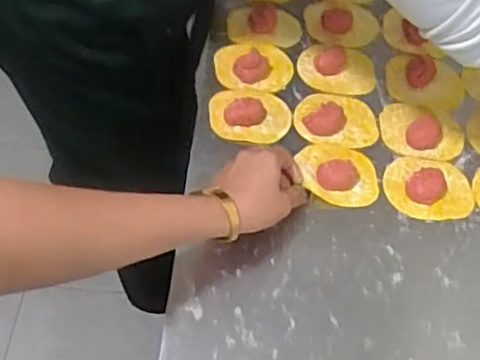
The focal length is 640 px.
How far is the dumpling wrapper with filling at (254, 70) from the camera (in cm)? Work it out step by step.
Edges: (213, 62), (294, 70)
Actual size ~ 9.2 cm
Size in pixels = sqrt((294 - 213)**2 + (70 - 62)**2) = 81 px
Distance from the camera = focal length * actual size / size in pixels = 640 * 9.2 / 81 = 72.7 cm
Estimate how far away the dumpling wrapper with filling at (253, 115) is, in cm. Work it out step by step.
Edges: (207, 109), (292, 118)
Actual size ~ 9.2 cm
Size in pixels = sqrt((292 - 207)**2 + (118 - 109)**2) = 85 px
Distance from the camera = focal length * actual size / size in pixels = 640 * 9.2 / 85 = 69.3 cm
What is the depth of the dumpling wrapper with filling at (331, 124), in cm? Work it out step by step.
Edges: (293, 115), (378, 127)
Actual size ~ 9.2 cm
Size in pixels = sqrt((378 - 293)**2 + (127 - 115)**2) = 86 px
Distance from the camera = focal length * actual size / size in pixels = 640 * 9.2 / 86 = 68.5 cm
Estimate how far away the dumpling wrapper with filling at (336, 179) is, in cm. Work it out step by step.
Edges: (296, 163), (378, 180)
Actual size ~ 8.4 cm
Size in pixels = sqrt((378 - 296)**2 + (180 - 163)**2) = 84 px
Distance from the camera = focal length * actual size / size in pixels = 640 * 8.4 / 84 = 64.0 cm
